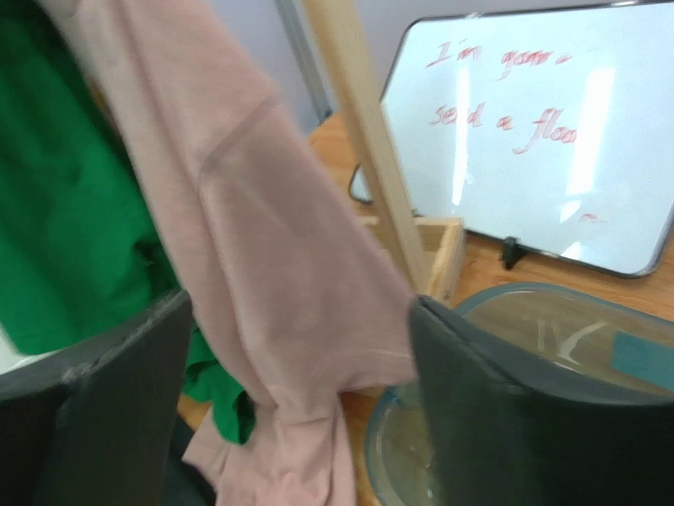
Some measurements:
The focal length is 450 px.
Q1. To place the green garment at pixel (x=18, y=145) at the pink garment at pixel (x=290, y=278), which direction across the image would it travel, left or right?
A1. Right.

Q2. Is it true that advancing the gripper 10 cm would make its fingertips undershoot the green garment at pixel (x=18, y=145)? Return a boolean.
A2. True

Q3. Vertical direction only, in the image: which way is the green garment at pixel (x=18, y=145) from the pink garment at pixel (x=290, y=278), up or down?
A3. Up.

